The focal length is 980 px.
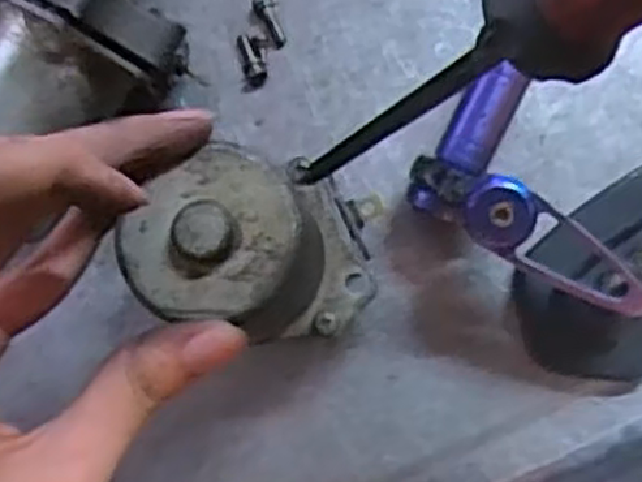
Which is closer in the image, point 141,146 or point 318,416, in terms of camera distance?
point 141,146

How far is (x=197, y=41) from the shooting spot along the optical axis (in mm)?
377

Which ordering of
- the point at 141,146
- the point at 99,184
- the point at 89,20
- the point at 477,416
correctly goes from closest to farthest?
1. the point at 99,184
2. the point at 141,146
3. the point at 89,20
4. the point at 477,416

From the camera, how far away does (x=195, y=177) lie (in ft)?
0.840

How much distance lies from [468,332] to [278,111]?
4.24 inches

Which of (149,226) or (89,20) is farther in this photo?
(89,20)

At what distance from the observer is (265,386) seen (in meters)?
0.360

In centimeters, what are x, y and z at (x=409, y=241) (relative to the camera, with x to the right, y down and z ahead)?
(3.2, 0.0, 35.6)

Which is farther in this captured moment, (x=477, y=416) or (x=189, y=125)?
(x=477, y=416)

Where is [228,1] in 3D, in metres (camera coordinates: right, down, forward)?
(-0.035, -0.090, 0.376)

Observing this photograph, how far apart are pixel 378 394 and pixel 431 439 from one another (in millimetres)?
25

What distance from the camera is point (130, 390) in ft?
0.808

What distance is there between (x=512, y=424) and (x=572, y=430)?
2.1cm

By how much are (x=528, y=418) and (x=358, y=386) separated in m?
0.062

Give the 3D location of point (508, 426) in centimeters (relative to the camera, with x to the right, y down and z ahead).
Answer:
(6.7, 6.6, 34.8)

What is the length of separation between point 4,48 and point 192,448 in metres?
0.153

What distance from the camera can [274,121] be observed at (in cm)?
36.7

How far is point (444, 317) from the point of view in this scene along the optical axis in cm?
35.5

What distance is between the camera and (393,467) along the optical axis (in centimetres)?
35.1

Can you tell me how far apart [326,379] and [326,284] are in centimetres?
5.5

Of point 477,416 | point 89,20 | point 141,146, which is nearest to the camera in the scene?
point 141,146

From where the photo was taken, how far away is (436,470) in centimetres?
34.9

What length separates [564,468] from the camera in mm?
336
